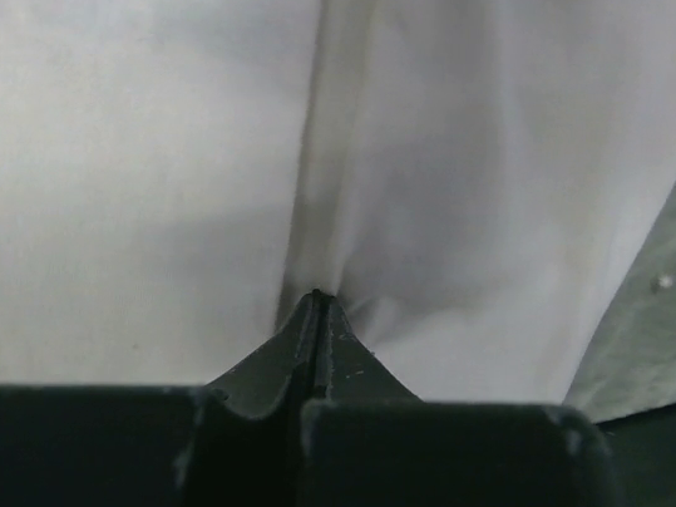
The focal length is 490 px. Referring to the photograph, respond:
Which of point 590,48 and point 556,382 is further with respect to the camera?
point 556,382

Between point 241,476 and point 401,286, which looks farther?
point 401,286

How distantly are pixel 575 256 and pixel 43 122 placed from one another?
0.542ft

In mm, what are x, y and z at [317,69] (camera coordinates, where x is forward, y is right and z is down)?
(122, -5, -46)

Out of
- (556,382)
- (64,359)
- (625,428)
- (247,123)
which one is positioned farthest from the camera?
(625,428)

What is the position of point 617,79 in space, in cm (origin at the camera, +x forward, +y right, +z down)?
(14.1, 8.2, -5.1)

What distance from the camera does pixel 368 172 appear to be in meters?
0.136

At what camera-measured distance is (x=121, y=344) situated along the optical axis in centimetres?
14.8

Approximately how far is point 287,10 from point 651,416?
0.232 m

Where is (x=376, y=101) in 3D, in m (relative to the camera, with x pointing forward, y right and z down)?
(0.130, 0.010, -0.040)

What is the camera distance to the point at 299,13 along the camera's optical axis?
0.373 feet

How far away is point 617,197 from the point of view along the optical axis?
0.163m

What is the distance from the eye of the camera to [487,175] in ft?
0.475

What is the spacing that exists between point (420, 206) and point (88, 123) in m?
0.091

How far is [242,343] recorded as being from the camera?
15.5 cm

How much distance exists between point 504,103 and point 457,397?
4.24 inches

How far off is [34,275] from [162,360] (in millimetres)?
44

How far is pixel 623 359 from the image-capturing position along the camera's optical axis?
0.200 metres

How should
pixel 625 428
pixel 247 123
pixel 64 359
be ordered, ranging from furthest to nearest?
1. pixel 625 428
2. pixel 64 359
3. pixel 247 123

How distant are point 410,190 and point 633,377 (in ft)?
0.468

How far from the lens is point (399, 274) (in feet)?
0.502

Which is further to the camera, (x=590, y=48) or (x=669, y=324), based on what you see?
(x=669, y=324)

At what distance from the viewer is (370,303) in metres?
0.156
